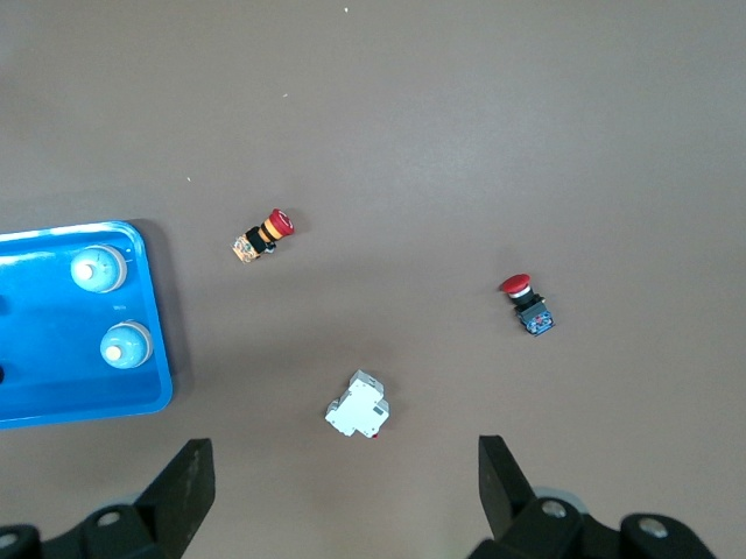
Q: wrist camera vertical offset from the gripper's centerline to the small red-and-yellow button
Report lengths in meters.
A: Up: 0.071 m.
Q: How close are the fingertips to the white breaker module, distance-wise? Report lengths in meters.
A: 0.448 m.
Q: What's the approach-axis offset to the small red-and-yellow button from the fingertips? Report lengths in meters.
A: 0.421 m.
